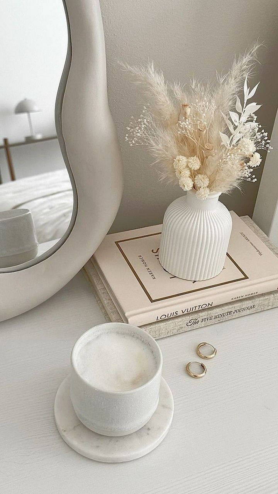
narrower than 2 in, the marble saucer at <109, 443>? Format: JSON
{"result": false}
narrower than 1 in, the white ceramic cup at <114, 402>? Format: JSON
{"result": false}
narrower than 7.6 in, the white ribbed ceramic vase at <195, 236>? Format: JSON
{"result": true}
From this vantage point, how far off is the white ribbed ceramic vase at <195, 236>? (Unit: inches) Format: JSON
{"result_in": 34}
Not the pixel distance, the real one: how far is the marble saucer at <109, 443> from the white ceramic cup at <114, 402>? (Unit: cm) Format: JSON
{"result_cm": 6}
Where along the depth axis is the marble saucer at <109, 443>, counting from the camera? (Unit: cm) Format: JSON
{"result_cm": 76}
